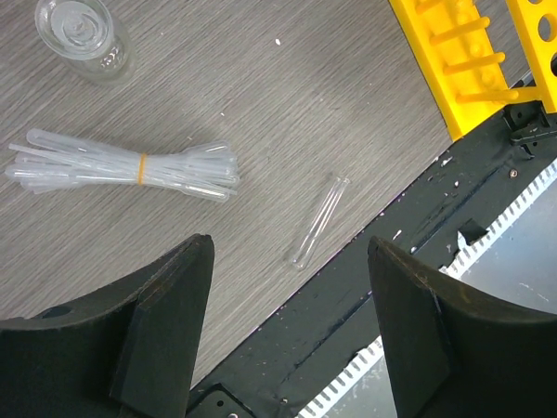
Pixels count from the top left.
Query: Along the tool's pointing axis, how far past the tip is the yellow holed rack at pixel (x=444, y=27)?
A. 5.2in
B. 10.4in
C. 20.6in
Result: B.
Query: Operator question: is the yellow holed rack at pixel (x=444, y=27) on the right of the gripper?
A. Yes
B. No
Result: A.
